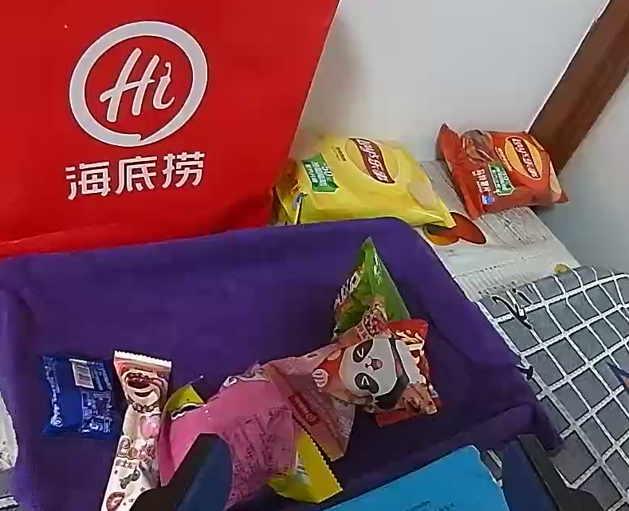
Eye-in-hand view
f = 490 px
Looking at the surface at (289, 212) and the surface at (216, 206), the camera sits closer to the surface at (216, 206).
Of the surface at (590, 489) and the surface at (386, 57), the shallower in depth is the surface at (590, 489).
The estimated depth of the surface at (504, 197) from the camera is fifty-six centimetres.
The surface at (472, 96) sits fifty-six centimetres from the camera.
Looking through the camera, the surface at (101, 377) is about twenty-eight centimetres away.
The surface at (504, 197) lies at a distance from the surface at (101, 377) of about forty-eight centimetres.
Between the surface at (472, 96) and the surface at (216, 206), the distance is thirty-seven centimetres.
